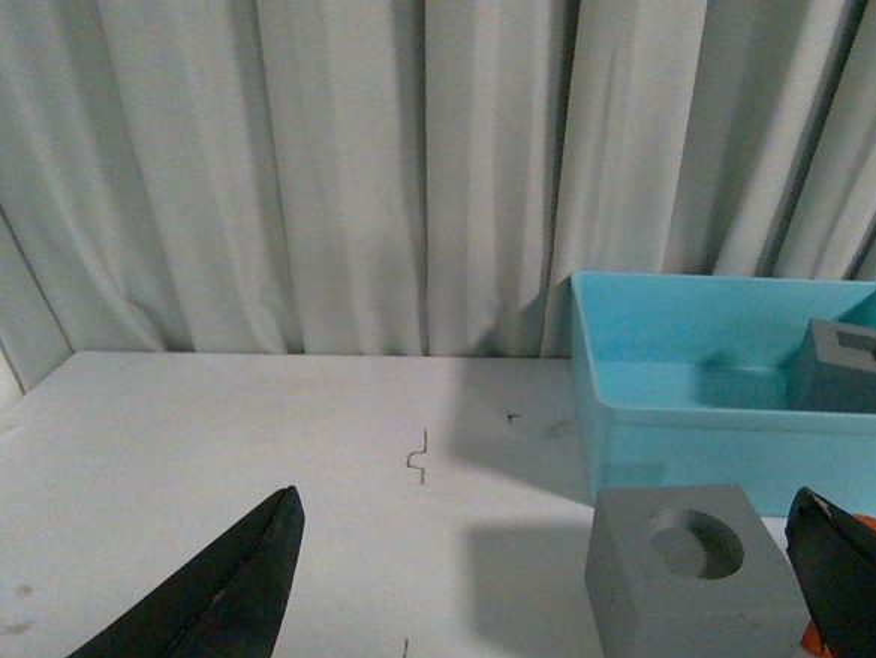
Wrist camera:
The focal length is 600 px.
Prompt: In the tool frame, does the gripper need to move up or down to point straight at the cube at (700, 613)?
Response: Down

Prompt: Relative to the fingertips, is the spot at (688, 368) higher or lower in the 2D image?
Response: Higher

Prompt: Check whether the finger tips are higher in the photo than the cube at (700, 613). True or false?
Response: True

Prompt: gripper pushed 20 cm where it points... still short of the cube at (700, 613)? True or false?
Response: False

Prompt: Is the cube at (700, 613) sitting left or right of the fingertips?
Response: Right

